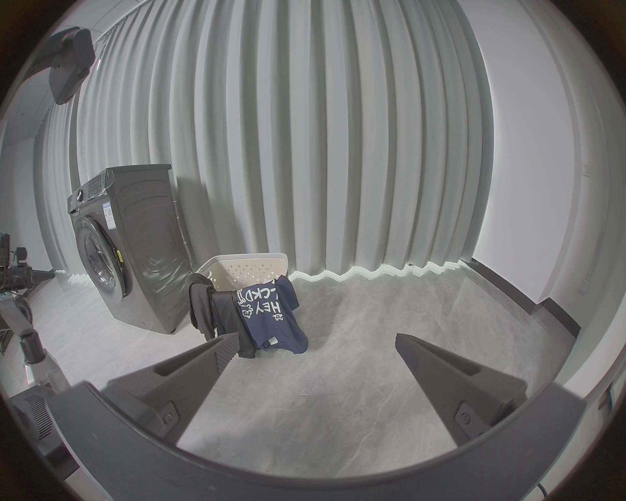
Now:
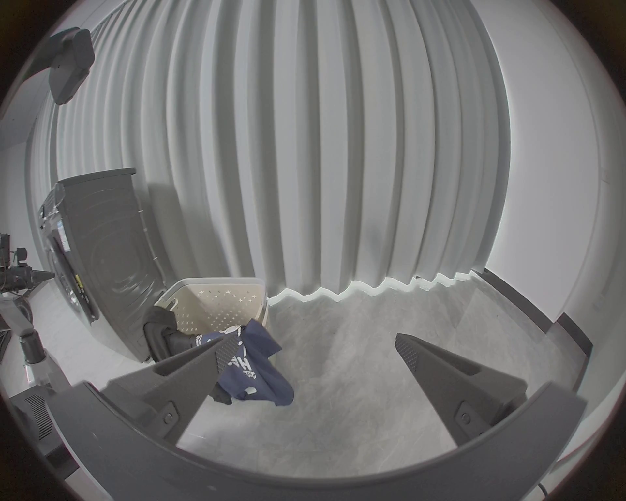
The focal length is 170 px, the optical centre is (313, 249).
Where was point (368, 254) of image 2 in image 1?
[366, 242]
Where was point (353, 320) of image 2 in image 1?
[354, 296]
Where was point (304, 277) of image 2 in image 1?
[312, 260]
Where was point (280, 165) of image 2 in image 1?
[295, 167]
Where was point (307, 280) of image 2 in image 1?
[315, 263]
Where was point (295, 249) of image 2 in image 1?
[306, 236]
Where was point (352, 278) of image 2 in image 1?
[353, 263]
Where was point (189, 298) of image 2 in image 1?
[220, 272]
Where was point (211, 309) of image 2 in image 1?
[237, 282]
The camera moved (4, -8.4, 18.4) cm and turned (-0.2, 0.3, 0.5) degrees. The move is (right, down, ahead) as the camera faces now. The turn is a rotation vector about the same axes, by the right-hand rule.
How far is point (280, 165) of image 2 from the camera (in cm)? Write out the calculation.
In image 1: (295, 167)
Lens distortion: too large to triangulate
Depth ≈ 74.0 cm
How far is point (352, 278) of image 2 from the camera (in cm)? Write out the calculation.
In image 1: (353, 263)
Lens distortion: small
With the camera's turn undone = (353, 263) rotated by (0.2, -0.3, -0.5) degrees = (352, 262)
Disparity in y = 262 - 278 = -16 px
Pixels from centre = 262 - 249 = 13 px
Depth = (focal length × move down - pixels from centre × move ahead) / disparity = (170 × (-8.4) - 13 × 18.4) / (-16) = (-1428 - 239.2) / (-16) = -1667.2 / (-16) = 104.2 cm
